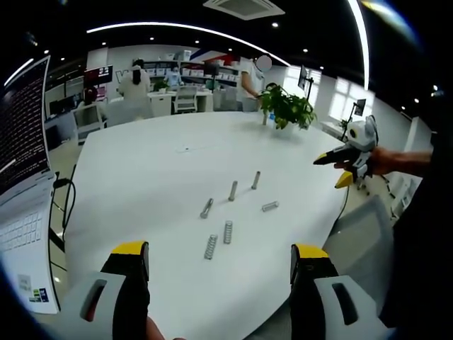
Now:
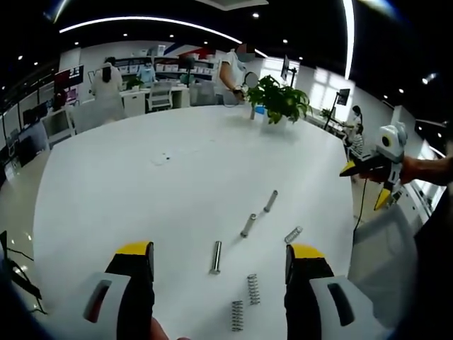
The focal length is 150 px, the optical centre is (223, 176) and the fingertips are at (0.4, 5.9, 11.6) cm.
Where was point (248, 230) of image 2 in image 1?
[234, 196]
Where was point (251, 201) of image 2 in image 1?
[244, 183]
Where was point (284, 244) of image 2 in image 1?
[263, 214]
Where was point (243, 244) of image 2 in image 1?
[229, 205]
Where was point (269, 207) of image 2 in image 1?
[255, 185]
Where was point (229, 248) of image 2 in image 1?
[217, 205]
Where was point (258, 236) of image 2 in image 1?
[242, 203]
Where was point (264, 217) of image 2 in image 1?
[250, 191]
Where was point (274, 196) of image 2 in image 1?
[258, 176]
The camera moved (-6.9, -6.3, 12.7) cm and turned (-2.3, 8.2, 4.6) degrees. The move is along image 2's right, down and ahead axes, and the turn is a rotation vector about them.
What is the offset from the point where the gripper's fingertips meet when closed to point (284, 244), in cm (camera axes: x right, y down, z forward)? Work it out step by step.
Same point in image 1: (263, 214)
Lens distortion: too large to triangulate
Estimated depth ≈ 25.6 cm
Right of the camera ≈ 12.1 cm
Down from the camera ≈ 13.2 cm
From the fingertips = (right, down, depth) - fingertips = (12.1, 13.2, 25.6) - (0.4, 5.9, 11.6) = (11.7, 7.3, 14.0) cm
Between the fingers? no
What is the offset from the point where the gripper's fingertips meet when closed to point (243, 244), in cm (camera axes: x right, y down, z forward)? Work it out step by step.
Same point in image 1: (229, 205)
Lens distortion: too large to triangulate
Estimated depth ≈ 25.0 cm
Right of the camera ≈ 3.7 cm
Down from the camera ≈ 12.1 cm
From the fingertips = (right, down, depth) - fingertips = (3.7, 12.1, 25.0) - (0.4, 5.9, 11.6) = (3.3, 6.2, 13.4) cm
Between the fingers? no
